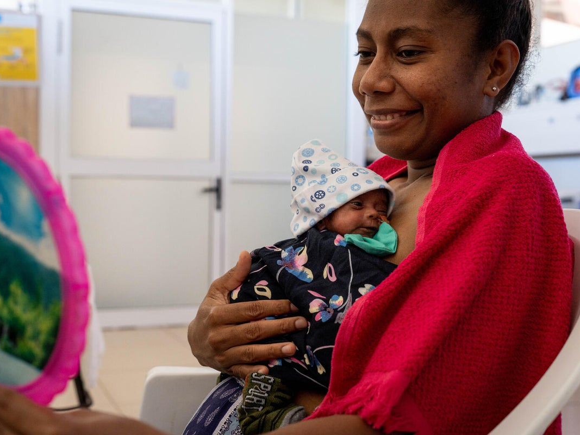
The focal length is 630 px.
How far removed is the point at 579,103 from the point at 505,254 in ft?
13.5

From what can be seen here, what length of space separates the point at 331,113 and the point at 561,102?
1710 mm

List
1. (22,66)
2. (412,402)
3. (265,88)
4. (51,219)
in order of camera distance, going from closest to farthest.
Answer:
(51,219) < (412,402) < (22,66) < (265,88)

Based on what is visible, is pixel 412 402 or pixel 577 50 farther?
pixel 577 50

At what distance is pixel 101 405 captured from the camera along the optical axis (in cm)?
275

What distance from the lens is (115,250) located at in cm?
455

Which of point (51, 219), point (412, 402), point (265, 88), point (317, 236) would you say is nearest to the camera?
point (51, 219)

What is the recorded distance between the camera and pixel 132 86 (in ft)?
15.0

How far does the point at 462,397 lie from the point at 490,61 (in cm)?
47

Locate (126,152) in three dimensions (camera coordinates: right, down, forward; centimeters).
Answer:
(-118, -47, 458)

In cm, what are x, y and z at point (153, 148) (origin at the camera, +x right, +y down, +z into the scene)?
(-100, -50, 466)

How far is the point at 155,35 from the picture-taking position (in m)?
4.61

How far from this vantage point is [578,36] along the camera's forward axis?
4561 millimetres

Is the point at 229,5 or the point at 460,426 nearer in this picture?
the point at 460,426

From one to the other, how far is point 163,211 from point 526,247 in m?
4.16

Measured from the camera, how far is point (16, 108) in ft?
13.7

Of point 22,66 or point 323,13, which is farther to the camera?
point 323,13

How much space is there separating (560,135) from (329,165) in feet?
12.8

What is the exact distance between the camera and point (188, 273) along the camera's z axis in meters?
4.77

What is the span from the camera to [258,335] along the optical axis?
920 millimetres

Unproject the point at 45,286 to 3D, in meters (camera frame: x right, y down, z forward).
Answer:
(-0.20, 0.06, 0.51)

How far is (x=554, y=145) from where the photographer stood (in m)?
4.55

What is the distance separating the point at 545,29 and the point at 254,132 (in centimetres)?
235
